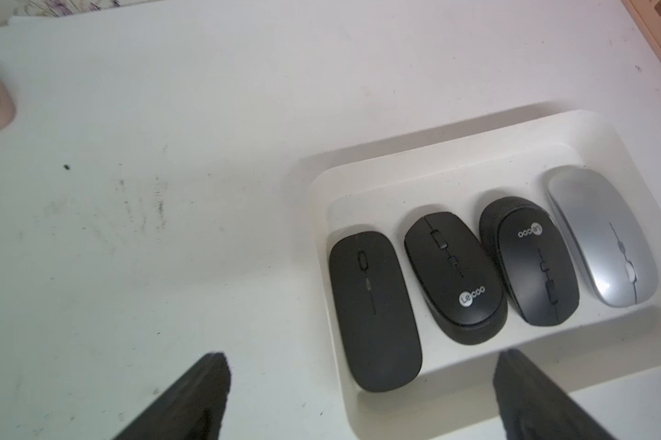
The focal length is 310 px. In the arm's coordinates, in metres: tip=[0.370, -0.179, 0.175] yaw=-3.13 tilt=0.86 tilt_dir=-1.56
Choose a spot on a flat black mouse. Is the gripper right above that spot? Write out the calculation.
Flat black mouse: pixel (374, 309)
Spot straight below the gripper: (366, 342)
Offset right in the picture ≈ 0.006 m
Offset up in the picture ≈ 0.022 m
Picture right, in the arm's axes = (cos(yaw), sin(yaw)) = (cos(-3.13), sin(-3.13)) = (-1.000, -0.012)
Picture up, in the arm's axes = (-sin(yaw), cos(yaw)) = (0.012, -1.000)
Move = offset right × picture right + offset up × picture up = 0.006 × (-1.000, -0.012) + 0.022 × (0.012, -1.000) = (-0.006, -0.022) m
Target = tip + move = (0.370, -0.179) + (-0.006, -0.022) = (0.364, -0.201) m
Distance to move = √((-0.006)² + (-0.022)²) = 0.023 m
Lined up (within 0.02 m)? 0.023 ≥ 0.02, so no
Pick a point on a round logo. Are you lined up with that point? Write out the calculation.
Round logo: pixel (467, 299)
Spot straight below the gripper: (366, 342)
Offset right in the picture ≈ 0.077 m
Offset up in the picture ≈ 0.028 m
Picture right, in the arm's axes = (cos(yaw), sin(yaw)) = (cos(-3.13), sin(-3.13)) = (-1.000, -0.012)
Picture up, in the arm's axes = (-sin(yaw), cos(yaw)) = (0.012, -1.000)
Move = offset right × picture right + offset up × picture up = 0.077 × (-1.000, -0.012) + 0.028 × (0.012, -1.000) = (-0.077, -0.029) m
Target = tip + move = (0.370, -0.179) + (-0.077, -0.029) = (0.293, -0.208) m
Distance to move = √((-0.077)² + (-0.029)²) = 0.082 m
Lined up (within 0.02 m)? 0.082 ≥ 0.02, so no
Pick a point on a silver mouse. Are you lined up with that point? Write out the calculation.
Silver mouse: pixel (602, 235)
Spot straight below the gripper: (366, 342)
Offset right in the picture ≈ 0.197 m
Offset up in the picture ≈ 0.076 m
Picture right, in the arm's axes = (cos(yaw), sin(yaw)) = (cos(-3.13), sin(-3.13)) = (-1.000, -0.012)
Picture up, in the arm's axes = (-sin(yaw), cos(yaw)) = (0.012, -1.000)
Move = offset right × picture right + offset up × picture up = 0.197 × (-1.000, -0.012) + 0.076 × (0.012, -1.000) = (-0.196, -0.078) m
Target = tip + move = (0.370, -0.179) + (-0.196, -0.078) = (0.174, -0.257) m
Distance to move = √((-0.196)² + (-0.078)²) = 0.211 m
Lined up (within 0.02 m)? 0.211 ≥ 0.02, so no
